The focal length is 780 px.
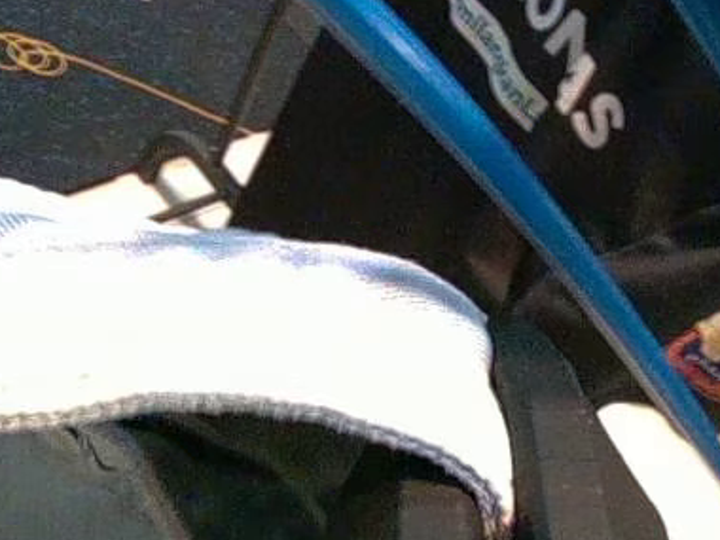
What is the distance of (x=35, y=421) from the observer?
73 mm

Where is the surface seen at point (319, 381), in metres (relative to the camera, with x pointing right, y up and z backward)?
(-0.004, -0.010, -0.069)

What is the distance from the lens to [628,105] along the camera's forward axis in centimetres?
45.7

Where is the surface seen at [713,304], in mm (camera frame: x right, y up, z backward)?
(199, -19, -415)

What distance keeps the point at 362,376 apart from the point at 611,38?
1.471 feet

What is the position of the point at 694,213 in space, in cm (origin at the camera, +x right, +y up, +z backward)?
(19.5, 3.3, -43.0)

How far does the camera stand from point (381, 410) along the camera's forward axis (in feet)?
0.22

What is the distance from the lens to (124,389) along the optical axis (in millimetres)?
71

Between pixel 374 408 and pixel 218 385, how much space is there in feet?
0.05

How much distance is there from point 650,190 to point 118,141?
2.525 ft

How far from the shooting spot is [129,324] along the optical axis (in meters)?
0.08

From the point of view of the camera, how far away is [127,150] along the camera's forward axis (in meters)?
1.03

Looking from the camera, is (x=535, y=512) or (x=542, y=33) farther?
(x=542, y=33)

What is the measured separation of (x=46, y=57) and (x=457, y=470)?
1105mm

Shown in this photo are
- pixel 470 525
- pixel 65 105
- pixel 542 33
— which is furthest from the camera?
pixel 65 105

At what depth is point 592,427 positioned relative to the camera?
73 mm

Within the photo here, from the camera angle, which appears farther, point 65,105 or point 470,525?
point 65,105

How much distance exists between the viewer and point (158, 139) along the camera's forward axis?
0.97 meters

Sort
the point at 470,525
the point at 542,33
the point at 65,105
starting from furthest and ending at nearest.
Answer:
the point at 65,105, the point at 542,33, the point at 470,525

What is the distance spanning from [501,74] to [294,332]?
49.3cm

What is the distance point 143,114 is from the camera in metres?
1.06

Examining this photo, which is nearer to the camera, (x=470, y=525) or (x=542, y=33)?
(x=470, y=525)
